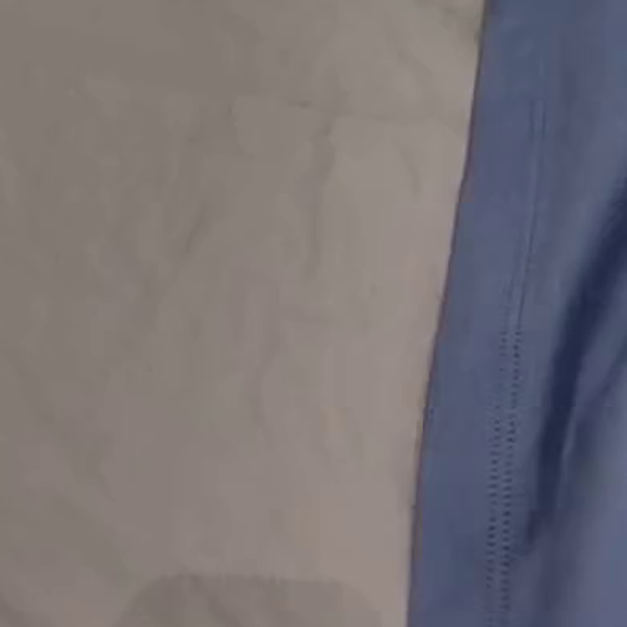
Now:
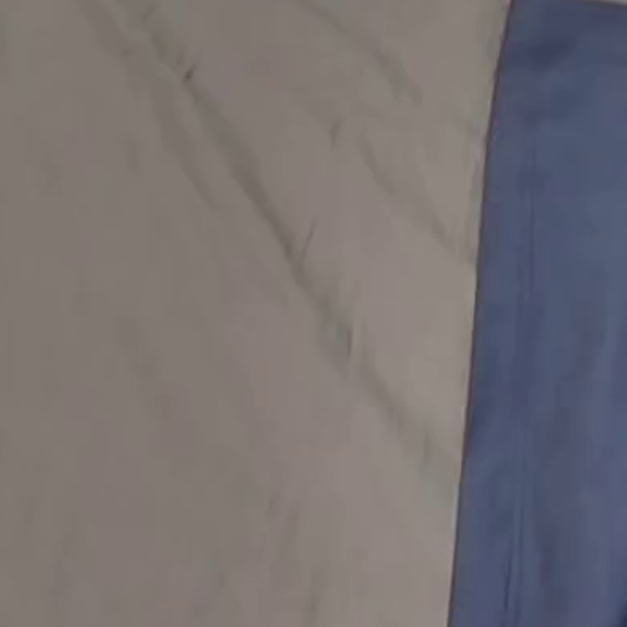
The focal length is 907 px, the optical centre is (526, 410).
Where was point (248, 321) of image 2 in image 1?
out of view
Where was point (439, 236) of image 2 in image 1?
out of view
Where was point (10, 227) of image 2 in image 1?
out of view
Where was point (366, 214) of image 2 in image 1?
out of view
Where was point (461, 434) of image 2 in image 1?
[484, 3]
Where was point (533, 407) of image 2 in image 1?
out of view
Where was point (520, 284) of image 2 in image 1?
out of view
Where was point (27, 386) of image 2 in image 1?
out of view
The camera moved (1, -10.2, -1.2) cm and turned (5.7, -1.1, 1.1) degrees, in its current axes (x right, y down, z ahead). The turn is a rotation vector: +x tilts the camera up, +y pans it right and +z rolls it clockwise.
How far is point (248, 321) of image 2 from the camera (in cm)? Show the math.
Match in image 1: out of view, so can't triangulate
Depth ≈ 29.1 cm
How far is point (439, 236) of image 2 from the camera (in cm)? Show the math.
Match in image 1: out of view, so can't triangulate
Depth ≈ 32.0 cm
